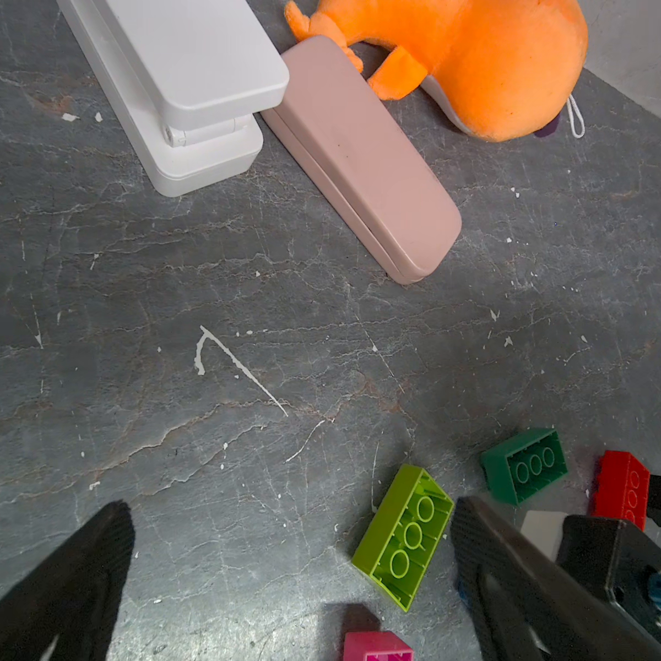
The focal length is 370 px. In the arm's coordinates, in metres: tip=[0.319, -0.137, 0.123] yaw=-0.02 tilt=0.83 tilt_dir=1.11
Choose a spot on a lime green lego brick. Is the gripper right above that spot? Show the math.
Lime green lego brick: pixel (400, 542)
Spot straight below the gripper: (205, 475)
Gap right in the picture ≈ 0.109 m
Gap up in the picture ≈ -0.038 m
Picture right, in the arm's axes = (cos(yaw), sin(yaw)) = (cos(-0.02), sin(-0.02)) = (1.000, -0.020)
Picture up, in the arm's axes = (-sin(yaw), cos(yaw)) = (0.020, 1.000)
Move = gap right · picture right + gap up · picture up = 0.109 · (1.000, -0.020) + (-0.038) · (0.020, 1.000) = (0.108, -0.040) m
New position = tip + move = (0.319, -0.137) + (0.108, -0.040) = (0.427, -0.177) m
Length of the move = √(0.108² + (-0.040)²) = 0.115 m
Lined up (within 0.02 m)? 0.115 ≥ 0.02, so no
